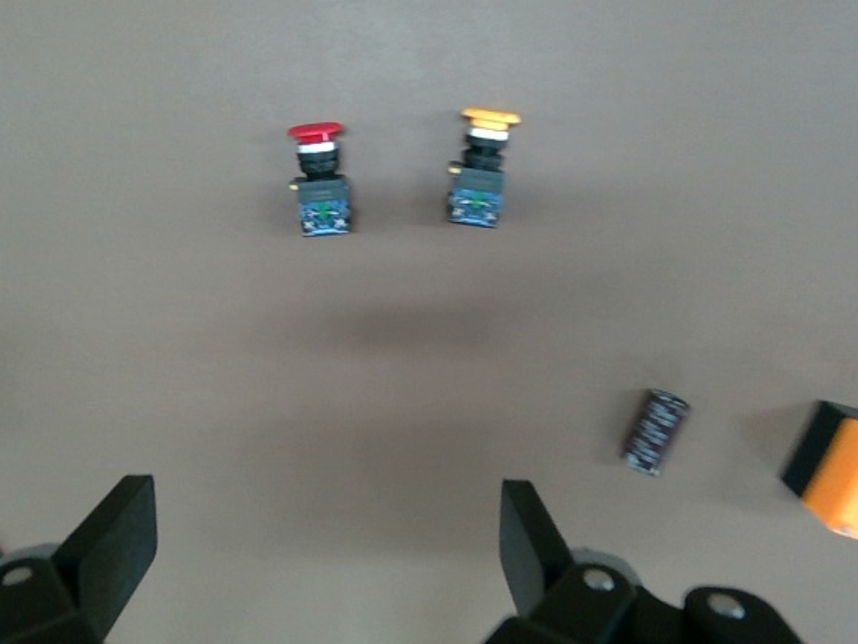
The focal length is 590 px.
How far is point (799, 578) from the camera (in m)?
0.506
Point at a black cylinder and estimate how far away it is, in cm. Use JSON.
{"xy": [653, 432], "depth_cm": 45.4}
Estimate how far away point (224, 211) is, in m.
0.454
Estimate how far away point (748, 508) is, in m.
0.492
